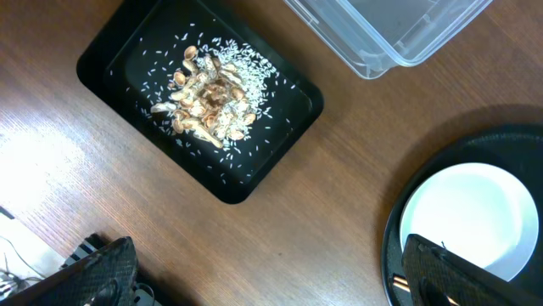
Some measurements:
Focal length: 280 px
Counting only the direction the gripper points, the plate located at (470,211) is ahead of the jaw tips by 24 centimeters.
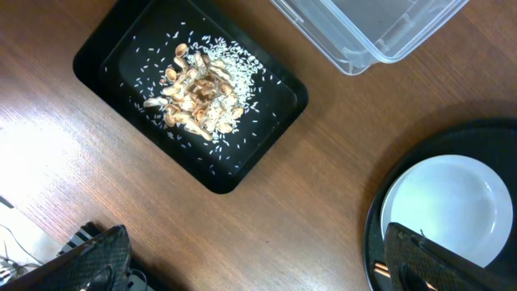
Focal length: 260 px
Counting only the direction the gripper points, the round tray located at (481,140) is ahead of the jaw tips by 27 centimeters.
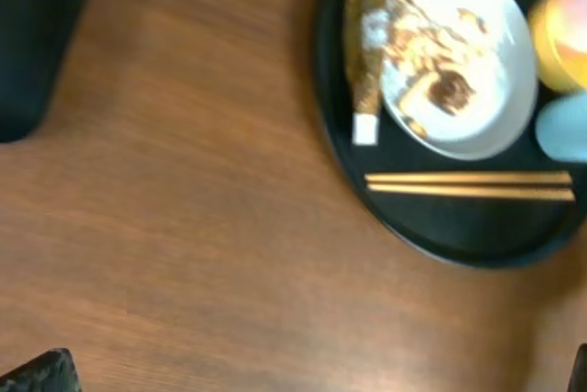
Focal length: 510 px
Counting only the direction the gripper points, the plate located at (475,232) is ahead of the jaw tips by 35 centimeters.
